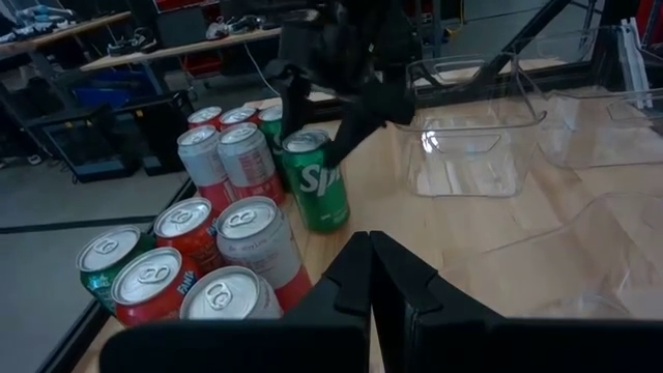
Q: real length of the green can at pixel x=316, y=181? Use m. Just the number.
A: 0.132
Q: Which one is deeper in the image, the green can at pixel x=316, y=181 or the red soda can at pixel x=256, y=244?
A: green can
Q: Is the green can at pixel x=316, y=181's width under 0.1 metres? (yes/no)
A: Yes.
